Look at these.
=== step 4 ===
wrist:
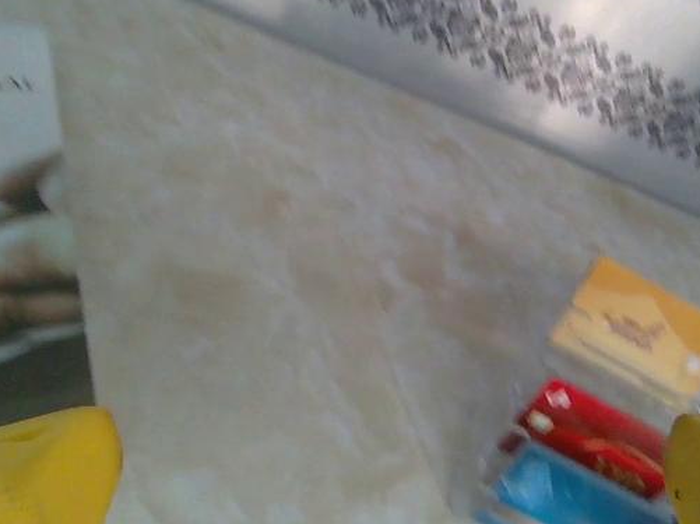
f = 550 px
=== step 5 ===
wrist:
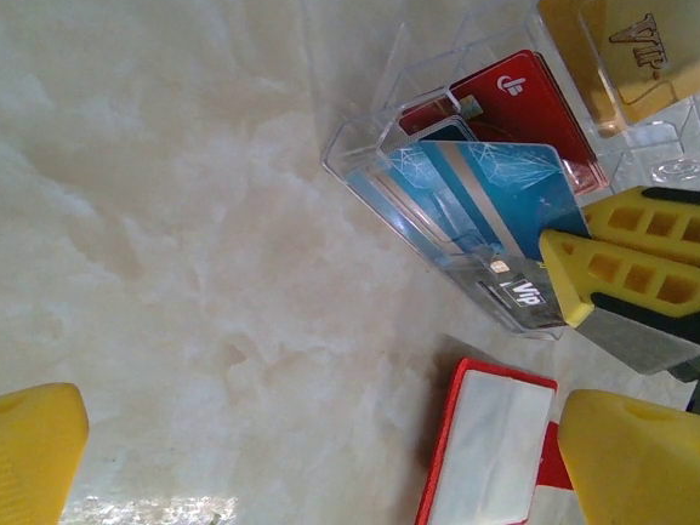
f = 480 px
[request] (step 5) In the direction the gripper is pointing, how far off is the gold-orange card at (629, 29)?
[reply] ~13.2cm.
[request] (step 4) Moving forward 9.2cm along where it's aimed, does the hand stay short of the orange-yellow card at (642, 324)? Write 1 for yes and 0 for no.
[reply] 1
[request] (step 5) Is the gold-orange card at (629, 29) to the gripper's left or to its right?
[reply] Right.
